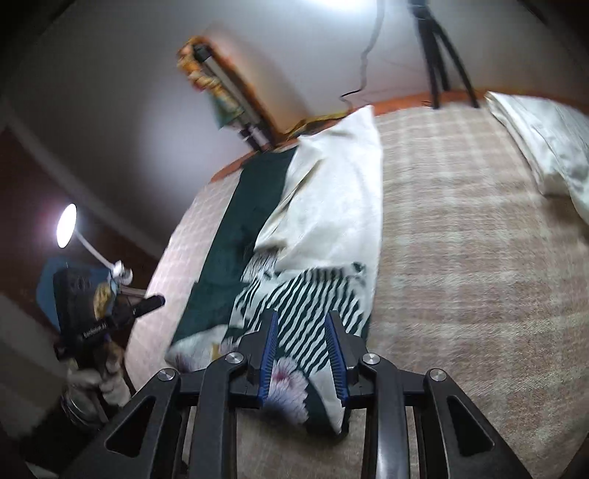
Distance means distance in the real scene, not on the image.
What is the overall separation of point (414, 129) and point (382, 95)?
0.535 ft

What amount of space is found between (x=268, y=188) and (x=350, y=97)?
0.26m

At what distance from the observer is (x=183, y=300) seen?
12.94 inches

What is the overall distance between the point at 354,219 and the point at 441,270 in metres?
0.10

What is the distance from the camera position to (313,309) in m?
0.18

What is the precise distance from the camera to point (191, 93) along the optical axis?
0.42 m

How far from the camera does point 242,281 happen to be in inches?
10.11

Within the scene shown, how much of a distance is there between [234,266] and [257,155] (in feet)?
1.00

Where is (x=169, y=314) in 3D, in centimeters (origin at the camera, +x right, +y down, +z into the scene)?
(-21.8, 10.0, 34.1)

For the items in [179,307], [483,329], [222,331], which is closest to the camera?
[483,329]

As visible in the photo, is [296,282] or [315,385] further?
[296,282]

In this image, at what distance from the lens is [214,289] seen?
0.934ft

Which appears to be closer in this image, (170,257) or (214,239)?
(214,239)

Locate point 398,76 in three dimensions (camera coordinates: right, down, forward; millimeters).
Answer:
(187, -325, 280)

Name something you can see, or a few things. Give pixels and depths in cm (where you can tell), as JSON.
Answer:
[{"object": "cream garment", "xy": [338, 205], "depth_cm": 23.7}, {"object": "white pillow", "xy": [545, 148]}]

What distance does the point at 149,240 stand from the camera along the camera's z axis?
1577 mm

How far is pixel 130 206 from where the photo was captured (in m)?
1.18

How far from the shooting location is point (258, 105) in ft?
1.28
